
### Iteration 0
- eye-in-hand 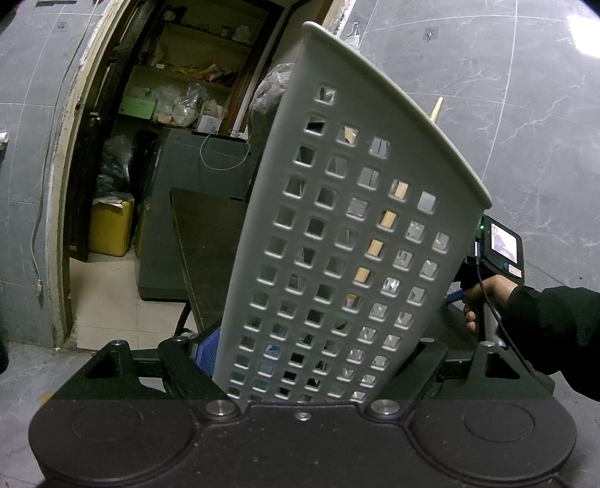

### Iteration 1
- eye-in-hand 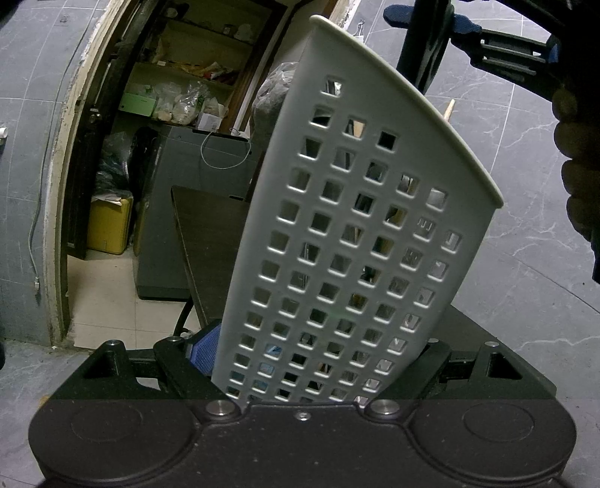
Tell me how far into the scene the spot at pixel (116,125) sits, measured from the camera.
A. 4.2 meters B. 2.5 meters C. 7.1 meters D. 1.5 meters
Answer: D.
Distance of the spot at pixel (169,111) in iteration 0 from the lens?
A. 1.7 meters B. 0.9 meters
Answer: A.
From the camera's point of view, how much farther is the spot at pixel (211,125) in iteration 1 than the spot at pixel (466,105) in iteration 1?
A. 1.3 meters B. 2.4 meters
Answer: A.
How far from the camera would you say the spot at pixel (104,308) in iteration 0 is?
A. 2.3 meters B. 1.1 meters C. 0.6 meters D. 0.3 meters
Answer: B.
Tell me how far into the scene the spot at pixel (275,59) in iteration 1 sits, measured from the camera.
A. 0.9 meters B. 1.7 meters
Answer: B.
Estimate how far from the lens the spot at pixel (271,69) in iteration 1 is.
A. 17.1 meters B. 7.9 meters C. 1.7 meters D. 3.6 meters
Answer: C.
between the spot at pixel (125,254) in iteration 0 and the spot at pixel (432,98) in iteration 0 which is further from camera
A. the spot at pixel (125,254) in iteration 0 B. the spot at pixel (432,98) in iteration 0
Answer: A.
